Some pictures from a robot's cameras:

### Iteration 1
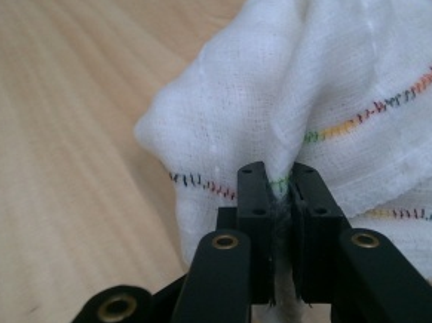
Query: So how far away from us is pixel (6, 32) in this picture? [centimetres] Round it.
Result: The z-distance from the camera to pixel (6, 32) is 16 cm.
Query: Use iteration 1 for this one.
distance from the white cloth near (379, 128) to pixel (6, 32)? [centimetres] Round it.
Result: From the white cloth near (379, 128) to pixel (6, 32) it is 17 cm.

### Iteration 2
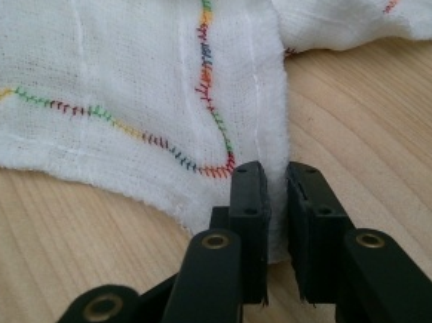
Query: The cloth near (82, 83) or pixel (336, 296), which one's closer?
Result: Of pixel (336, 296) and the cloth near (82, 83), the shallower in depth is pixel (336, 296).

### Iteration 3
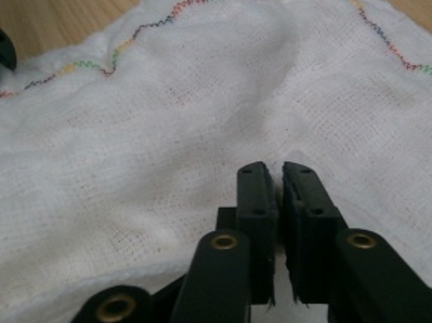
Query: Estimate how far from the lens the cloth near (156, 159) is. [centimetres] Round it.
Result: By my estimate, the cloth near (156, 159) is 12 cm from the camera.

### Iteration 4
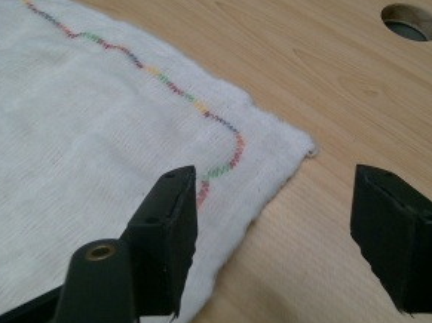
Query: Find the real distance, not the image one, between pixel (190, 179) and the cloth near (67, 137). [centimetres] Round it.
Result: The estimated distance from the cloth near (67, 137) to pixel (190, 179) is 12 cm.
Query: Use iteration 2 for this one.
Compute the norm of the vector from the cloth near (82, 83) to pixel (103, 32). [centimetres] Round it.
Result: The Euclidean distance from the cloth near (82, 83) to pixel (103, 32) measures 2 cm.
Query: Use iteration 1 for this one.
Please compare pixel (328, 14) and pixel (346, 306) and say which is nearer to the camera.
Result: Comparing pixel (328, 14) with pixel (346, 306), the nearer to the camera is pixel (346, 306).
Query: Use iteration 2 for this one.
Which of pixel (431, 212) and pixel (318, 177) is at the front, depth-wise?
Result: Weighing pixel (431, 212) against pixel (318, 177) for camera distance, the nearer is pixel (318, 177).
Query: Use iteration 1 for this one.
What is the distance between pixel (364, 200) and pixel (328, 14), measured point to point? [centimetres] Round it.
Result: The Euclidean distance from pixel (364, 200) to pixel (328, 14) measures 6 cm.
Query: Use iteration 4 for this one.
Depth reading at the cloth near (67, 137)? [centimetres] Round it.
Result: The cloth near (67, 137) lies at roughly 18 cm from the camera.
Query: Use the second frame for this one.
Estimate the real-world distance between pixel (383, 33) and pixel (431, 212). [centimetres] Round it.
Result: In the real scene, pixel (383, 33) and pixel (431, 212) are separated by 8 cm, point to point.
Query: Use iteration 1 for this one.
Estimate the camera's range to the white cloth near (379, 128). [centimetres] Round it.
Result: The z-distance from the camera to the white cloth near (379, 128) is 11 cm.
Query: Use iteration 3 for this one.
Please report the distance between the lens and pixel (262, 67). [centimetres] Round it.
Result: From the lens, pixel (262, 67) is about 15 cm away.
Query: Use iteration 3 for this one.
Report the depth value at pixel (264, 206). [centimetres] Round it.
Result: Seen from the camera, pixel (264, 206) lies at a depth of 8 cm.
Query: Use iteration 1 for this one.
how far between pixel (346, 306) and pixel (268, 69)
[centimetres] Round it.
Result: Straight-line distance, pixel (346, 306) to pixel (268, 69): 8 cm.
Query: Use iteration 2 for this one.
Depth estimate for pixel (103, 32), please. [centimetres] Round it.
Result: Measured from the camera, pixel (103, 32) is 11 cm away.
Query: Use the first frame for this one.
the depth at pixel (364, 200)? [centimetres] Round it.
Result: By my estimate, pixel (364, 200) is 10 cm from the camera.
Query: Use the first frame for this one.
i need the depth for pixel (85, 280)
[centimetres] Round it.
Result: By my estimate, pixel (85, 280) is 11 cm from the camera.
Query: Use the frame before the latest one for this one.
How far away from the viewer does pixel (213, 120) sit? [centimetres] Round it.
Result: Pixel (213, 120) sits 13 cm from the camera.
